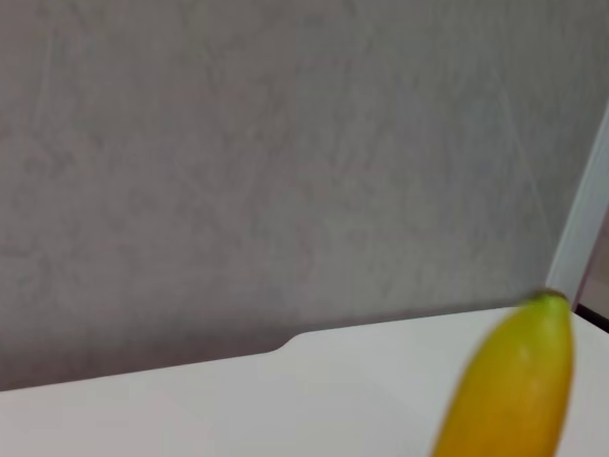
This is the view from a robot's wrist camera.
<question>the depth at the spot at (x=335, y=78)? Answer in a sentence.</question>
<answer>It's 55.1cm away.</answer>
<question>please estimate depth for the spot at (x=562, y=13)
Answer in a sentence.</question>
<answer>I'd say 65.0cm.</answer>
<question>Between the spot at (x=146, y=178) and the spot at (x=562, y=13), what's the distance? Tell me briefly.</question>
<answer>~44.8cm</answer>
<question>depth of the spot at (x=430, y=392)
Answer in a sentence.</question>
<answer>It's 58.4cm away.</answer>
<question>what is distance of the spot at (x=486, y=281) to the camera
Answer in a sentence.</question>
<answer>The depth is 76.3cm.</answer>
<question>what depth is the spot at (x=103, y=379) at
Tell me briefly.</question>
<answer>Maybe 51.4cm.</answer>
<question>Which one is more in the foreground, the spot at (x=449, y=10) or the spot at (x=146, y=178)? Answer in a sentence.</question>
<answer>That's the spot at (x=146, y=178).</answer>
